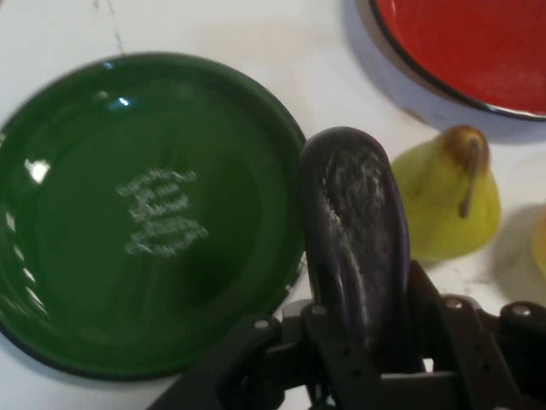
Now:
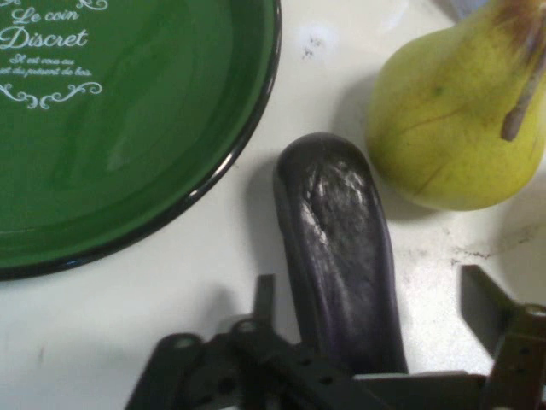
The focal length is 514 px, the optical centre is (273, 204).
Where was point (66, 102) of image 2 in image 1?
[188, 246]
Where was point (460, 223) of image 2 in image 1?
[463, 263]
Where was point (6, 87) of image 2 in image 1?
[147, 246]
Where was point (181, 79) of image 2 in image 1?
[254, 213]
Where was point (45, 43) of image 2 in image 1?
[164, 211]
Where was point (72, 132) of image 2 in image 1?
[196, 265]
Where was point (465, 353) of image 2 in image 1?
hidden
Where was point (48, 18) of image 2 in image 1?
[160, 194]
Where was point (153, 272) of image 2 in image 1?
hidden
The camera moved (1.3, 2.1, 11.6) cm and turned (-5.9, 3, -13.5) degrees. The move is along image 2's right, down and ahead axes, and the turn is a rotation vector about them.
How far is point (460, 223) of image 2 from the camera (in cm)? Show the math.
Match in image 1: (463, 263)
Lens distortion: small
Corrected for the turn = (463, 263) rotated by (5.9, -3, 13.5) degrees = (419, 248)
Disparity in x = 419 - 460 = -41 px
Pixels from centre = 419 - 273 = 146 px
Depth = (focal length * move right - pixels from centre * move ahead) / disparity = (514 * 1.3 - 146 * 11.6) / (-41) = (668.2 - 1693.6) / (-41) = -1025.4 / (-41) = 25.0 cm
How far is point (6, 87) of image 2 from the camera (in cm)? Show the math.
Match in image 1: (147, 246)
Lens distortion: small
Corrected for the turn = (147, 246) rotated by (5.9, -3, 13.5) degrees = (118, 159)
Disparity in x = 118 - 6 = 112 px
Pixels from centre = 118 - 273 = -155 px
Depth = (focal length * move right - pixels from centre * move ahead) / disparity = (514 * 1.3 - (-155) * 11.6) / 112 = (668.2 - (-1798)) / 112 = 2466.2 / 112 = 22.0 cm
